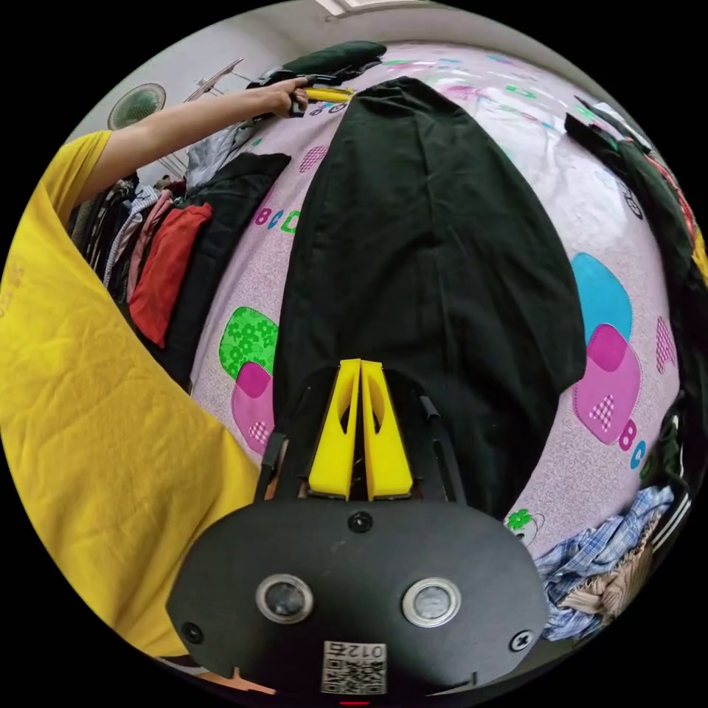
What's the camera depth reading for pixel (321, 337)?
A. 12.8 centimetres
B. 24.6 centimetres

B.

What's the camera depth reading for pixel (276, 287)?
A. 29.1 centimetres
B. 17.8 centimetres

A.

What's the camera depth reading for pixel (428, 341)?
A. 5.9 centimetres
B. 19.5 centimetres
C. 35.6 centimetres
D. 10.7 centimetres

B.

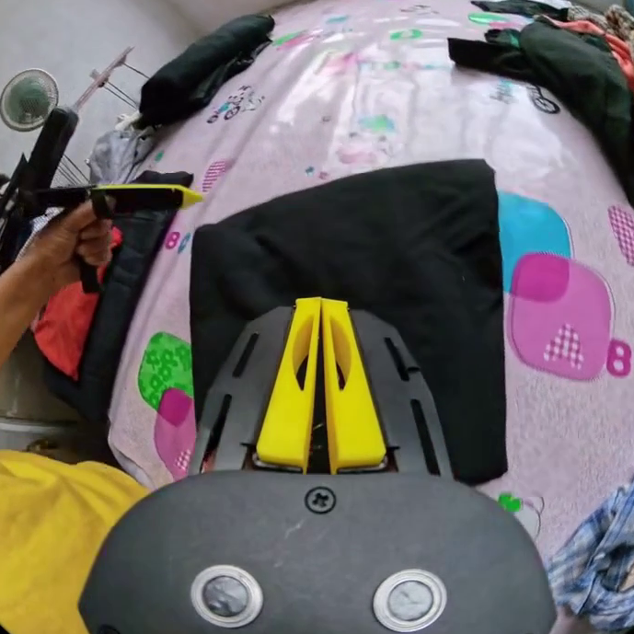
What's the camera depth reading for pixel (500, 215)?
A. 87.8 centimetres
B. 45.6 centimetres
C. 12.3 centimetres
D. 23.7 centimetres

D.

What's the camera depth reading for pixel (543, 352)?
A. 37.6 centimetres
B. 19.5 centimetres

B.

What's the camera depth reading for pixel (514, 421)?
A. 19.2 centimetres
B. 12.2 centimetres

A.

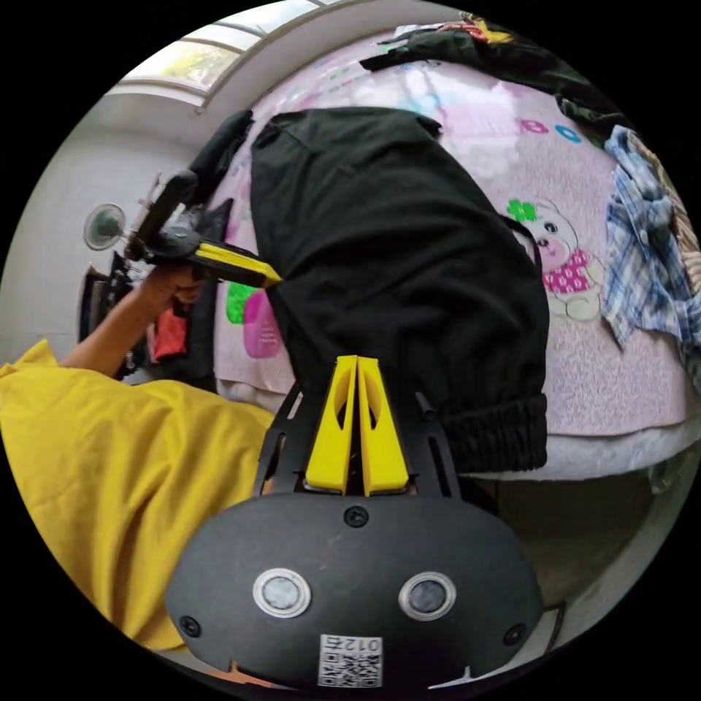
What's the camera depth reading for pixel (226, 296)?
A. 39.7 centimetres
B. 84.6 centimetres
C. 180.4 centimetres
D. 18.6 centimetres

A.

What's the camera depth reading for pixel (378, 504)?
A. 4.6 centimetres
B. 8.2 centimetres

A.

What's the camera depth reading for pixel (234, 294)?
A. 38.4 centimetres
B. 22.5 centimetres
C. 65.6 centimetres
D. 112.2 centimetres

A.

